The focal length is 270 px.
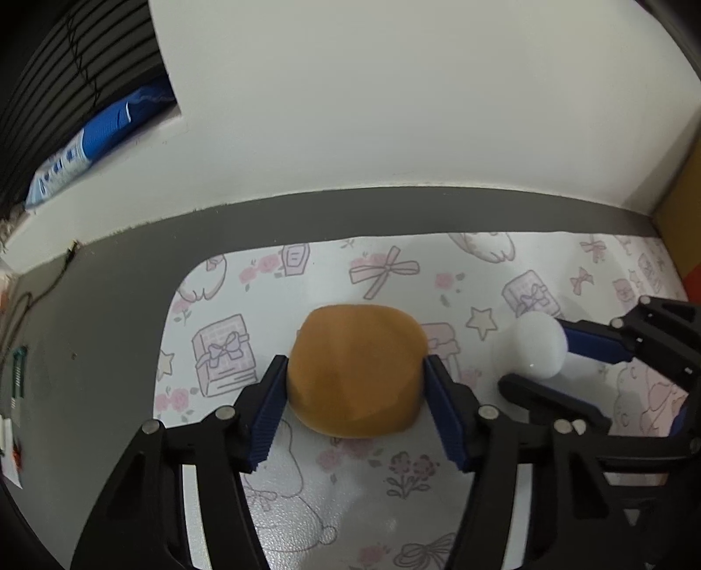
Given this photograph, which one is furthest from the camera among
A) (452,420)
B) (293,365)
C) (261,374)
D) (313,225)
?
(313,225)

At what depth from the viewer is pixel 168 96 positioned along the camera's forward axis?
0.403 ft

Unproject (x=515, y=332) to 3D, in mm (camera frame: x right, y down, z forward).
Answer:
(72, 19, 106)

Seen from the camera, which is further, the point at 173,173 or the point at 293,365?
the point at 173,173

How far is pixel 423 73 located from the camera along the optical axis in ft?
0.377

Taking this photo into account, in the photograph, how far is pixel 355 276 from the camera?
0.151m

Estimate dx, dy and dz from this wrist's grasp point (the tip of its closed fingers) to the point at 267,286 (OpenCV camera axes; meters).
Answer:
(-0.052, -0.037, 0.020)

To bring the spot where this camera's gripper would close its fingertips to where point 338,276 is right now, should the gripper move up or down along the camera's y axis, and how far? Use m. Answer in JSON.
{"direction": "up", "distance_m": 0.042}

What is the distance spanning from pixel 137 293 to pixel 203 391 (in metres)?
0.102

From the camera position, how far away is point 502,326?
0.435 ft

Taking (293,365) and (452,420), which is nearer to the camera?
(452,420)

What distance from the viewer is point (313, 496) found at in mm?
94

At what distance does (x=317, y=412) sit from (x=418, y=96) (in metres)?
0.175

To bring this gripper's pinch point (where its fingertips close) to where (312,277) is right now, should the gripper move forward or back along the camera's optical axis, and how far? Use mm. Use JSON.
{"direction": "forward", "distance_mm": 22}

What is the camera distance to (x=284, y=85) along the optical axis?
117mm

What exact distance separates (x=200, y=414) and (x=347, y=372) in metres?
0.086

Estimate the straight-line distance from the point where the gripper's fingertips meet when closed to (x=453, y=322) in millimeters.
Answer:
54

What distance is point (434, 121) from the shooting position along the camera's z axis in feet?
0.474

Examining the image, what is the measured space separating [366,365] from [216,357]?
0.085 metres

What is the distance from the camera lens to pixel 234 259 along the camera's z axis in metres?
0.162

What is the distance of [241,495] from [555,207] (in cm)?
27.4

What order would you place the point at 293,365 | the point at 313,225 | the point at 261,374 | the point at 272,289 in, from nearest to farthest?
the point at 293,365 < the point at 261,374 < the point at 272,289 < the point at 313,225

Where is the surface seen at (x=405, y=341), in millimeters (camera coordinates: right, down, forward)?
(20, 22, 111)

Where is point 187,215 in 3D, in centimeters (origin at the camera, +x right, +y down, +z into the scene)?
(-14.3, -6.2, 18.8)

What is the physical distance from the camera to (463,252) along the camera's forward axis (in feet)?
0.519

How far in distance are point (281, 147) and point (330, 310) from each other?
0.117 metres

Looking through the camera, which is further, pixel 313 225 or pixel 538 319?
pixel 313 225
